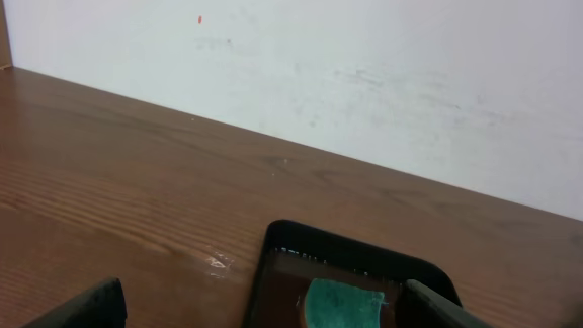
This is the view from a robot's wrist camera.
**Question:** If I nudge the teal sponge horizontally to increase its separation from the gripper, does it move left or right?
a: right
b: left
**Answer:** a

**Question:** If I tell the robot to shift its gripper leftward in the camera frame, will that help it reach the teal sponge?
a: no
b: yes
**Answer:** a

